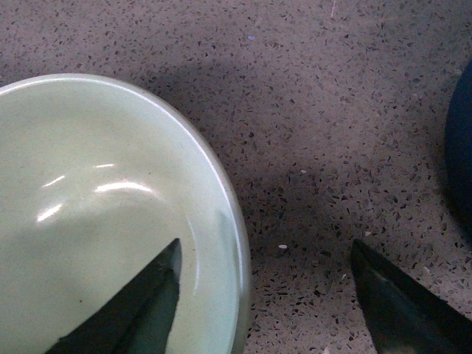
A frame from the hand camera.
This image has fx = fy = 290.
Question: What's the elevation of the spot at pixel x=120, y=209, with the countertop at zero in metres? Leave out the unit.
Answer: 0.000

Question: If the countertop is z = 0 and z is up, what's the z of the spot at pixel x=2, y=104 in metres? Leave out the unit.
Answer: 0.053

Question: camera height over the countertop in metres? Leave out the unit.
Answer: 0.136

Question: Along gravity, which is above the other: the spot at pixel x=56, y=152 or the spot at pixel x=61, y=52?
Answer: spot at pixel x=56, y=152

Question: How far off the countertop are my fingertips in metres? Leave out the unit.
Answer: 0.033

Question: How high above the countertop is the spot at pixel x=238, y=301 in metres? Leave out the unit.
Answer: 0.051

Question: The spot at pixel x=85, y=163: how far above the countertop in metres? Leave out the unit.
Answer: 0.018

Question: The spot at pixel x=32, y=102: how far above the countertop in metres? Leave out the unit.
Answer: 0.049

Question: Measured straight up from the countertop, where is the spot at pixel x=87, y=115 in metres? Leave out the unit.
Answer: 0.039

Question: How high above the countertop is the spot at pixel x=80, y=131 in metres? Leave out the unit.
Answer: 0.032

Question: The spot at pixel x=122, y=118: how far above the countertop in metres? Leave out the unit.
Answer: 0.038

